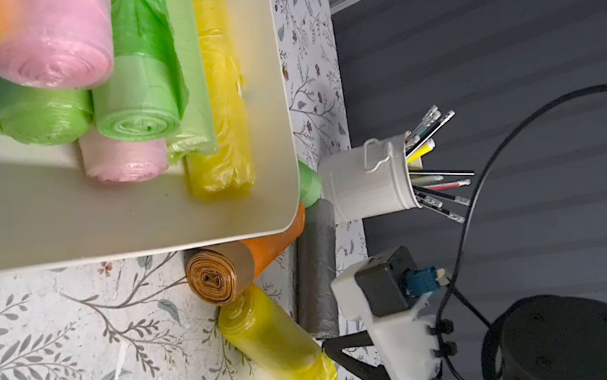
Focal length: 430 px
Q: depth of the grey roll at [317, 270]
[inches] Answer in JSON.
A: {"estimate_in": 18.4}
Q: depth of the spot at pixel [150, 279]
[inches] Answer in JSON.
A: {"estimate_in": 11.1}
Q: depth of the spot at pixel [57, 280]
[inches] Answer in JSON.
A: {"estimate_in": 8.6}
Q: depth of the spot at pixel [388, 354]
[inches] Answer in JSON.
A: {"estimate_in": 9.8}
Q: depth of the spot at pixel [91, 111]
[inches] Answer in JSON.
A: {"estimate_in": 8.3}
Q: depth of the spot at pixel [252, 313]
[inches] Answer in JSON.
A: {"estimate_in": 12.8}
